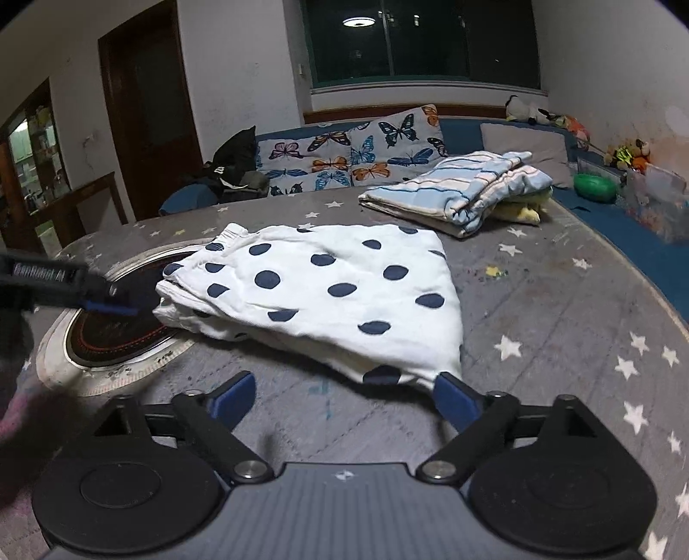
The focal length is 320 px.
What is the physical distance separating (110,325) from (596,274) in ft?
1.76

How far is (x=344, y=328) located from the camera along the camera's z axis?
19.0 centimetres

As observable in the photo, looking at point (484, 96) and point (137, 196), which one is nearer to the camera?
point (484, 96)

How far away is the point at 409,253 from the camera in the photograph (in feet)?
0.91

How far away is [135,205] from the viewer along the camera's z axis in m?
2.30

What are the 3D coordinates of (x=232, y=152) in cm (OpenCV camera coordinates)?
(-69.0, -91.4, 177.0)

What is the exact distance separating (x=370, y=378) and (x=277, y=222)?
0.34 metres

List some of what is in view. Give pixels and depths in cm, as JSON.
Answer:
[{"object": "polka-dot garment", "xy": [328, 293], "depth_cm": 22.9}, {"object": "bench", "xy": [559, 309], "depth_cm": 22.5}, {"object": "round cooktop", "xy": [120, 337], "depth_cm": 27.6}, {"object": "folded striped garment", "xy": [456, 190], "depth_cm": 34.9}]

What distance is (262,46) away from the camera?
1.56m

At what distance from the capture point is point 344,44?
2.02m

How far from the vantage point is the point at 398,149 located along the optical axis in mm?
1670

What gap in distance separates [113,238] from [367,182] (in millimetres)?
1366

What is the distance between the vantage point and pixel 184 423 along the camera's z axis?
0.08 meters

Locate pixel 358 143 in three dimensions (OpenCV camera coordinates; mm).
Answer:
(89, -896, 1696)

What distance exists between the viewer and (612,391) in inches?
5.90

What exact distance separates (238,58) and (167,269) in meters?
2.15

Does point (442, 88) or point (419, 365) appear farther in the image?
point (442, 88)

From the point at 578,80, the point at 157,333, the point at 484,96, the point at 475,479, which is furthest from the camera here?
the point at 484,96
